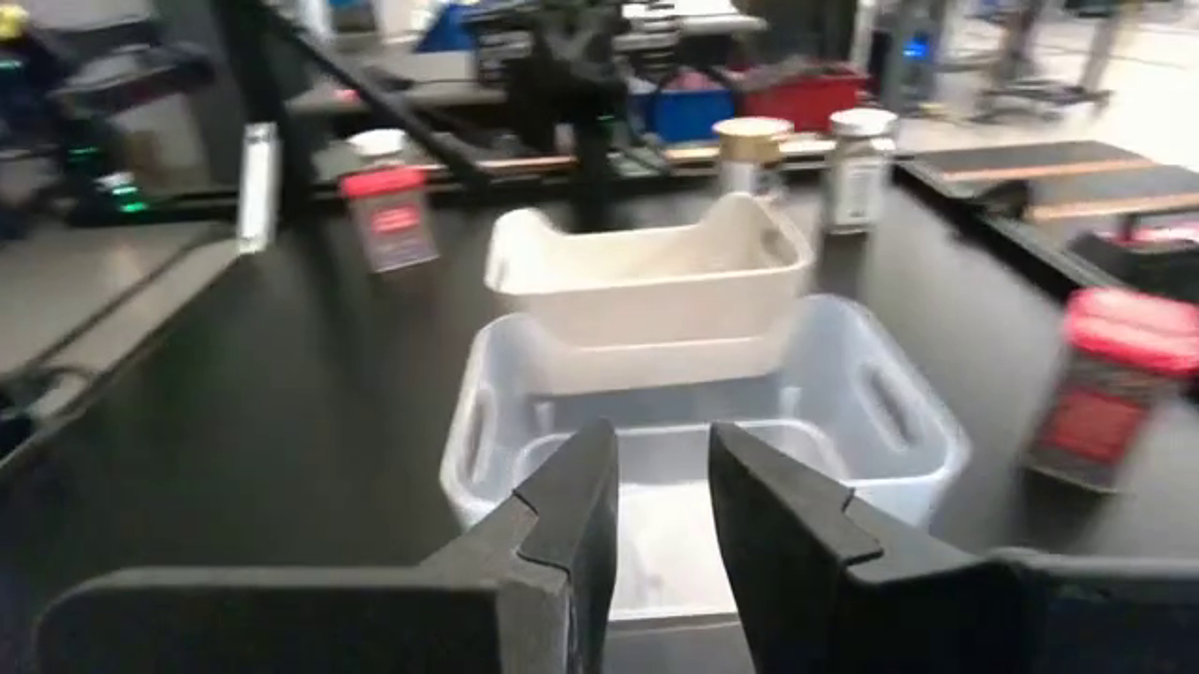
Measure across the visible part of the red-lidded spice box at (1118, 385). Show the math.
True size ~ 9.9 cm
Endpoints: (1091, 487), (1144, 294)
Apparent size = sqrt((1144 - 1091)**2 + (487 - 294)**2) = 200 px
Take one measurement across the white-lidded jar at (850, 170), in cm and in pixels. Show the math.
True size ~ 5.8 cm
Endpoints: (826, 167), (888, 175)
Apparent size = sqrt((888 - 826)**2 + (175 - 167)**2) = 63 px
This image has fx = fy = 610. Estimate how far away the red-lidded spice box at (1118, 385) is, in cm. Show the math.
Depth = focal length * true size / apparent size = 610 * 9.9 / 200 = 30.2 cm
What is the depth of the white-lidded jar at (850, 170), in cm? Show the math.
Depth = focal length * true size / apparent size = 610 * 5.8 / 63 = 56.2 cm
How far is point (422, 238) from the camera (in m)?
0.579
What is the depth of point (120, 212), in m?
0.749
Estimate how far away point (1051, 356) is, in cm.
39.9
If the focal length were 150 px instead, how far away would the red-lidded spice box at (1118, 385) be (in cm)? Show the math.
Depth = focal length * true size / apparent size = 150 * 9.9 / 200 = 7.4 cm
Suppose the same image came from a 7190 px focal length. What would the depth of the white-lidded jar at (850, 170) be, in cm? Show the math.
Depth = focal length * true size / apparent size = 7190 * 5.8 / 63 = 661.9 cm
